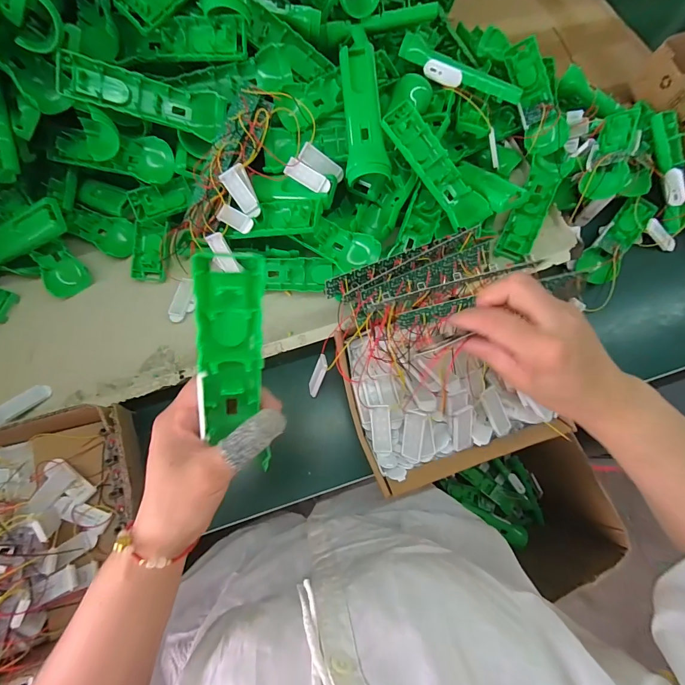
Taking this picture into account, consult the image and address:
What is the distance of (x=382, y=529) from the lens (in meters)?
0.36

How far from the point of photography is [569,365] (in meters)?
0.23

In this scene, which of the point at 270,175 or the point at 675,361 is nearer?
the point at 270,175

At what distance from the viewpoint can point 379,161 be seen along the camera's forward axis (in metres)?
0.39

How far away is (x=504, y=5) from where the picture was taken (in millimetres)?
622

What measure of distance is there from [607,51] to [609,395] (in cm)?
63.2

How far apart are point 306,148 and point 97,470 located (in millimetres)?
413

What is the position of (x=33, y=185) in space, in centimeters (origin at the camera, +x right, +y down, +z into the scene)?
(-40.7, -20.7, 46.7)

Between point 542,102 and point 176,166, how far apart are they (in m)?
0.46

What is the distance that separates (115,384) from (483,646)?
419 mm

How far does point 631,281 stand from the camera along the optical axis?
1.647 ft

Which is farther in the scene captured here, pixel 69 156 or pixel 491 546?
pixel 69 156

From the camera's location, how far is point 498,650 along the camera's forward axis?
195mm

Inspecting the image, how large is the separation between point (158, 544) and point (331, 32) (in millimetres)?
552

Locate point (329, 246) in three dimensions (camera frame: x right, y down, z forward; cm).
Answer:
(-1.6, -11.4, 42.2)

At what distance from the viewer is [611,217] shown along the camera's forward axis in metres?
0.50

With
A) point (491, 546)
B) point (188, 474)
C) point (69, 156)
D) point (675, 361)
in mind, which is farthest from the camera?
point (675, 361)

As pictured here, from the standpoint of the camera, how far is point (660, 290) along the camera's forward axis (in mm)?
491

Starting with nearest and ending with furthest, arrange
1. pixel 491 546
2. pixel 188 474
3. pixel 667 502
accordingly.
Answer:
pixel 188 474
pixel 667 502
pixel 491 546

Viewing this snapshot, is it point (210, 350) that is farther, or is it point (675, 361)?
point (675, 361)

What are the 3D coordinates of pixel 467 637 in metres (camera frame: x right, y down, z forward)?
(0.071, 0.169, 0.204)

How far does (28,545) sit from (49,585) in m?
0.04

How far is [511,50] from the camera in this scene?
0.47m
